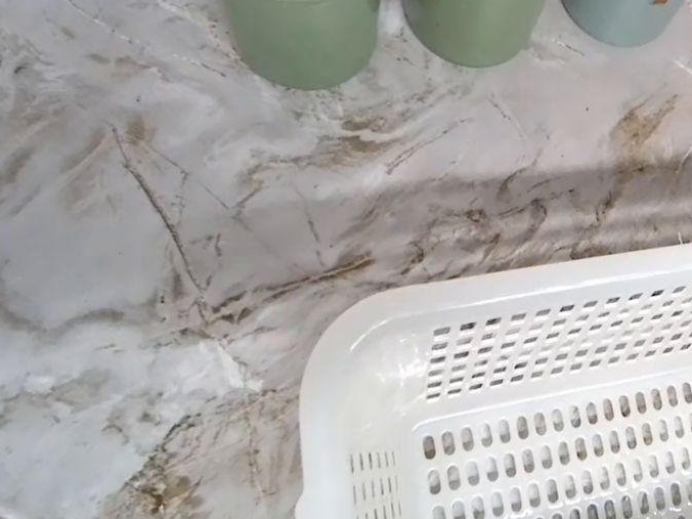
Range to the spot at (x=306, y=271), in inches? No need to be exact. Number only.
15
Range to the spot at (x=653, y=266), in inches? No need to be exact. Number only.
10
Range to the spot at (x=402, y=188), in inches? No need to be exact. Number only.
15
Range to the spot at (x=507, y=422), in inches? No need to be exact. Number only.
13
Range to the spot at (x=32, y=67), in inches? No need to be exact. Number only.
16
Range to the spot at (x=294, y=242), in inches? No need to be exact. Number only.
15
